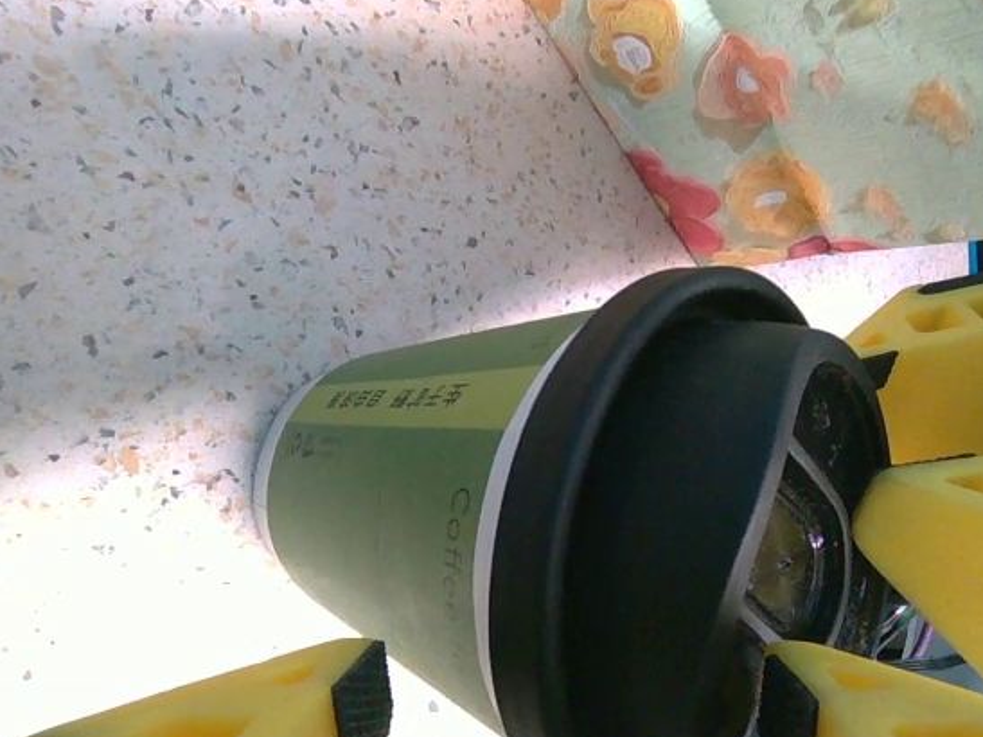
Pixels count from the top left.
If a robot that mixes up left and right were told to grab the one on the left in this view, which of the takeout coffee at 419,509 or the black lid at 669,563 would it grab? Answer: The black lid.
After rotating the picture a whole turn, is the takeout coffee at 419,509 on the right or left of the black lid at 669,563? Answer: Left.
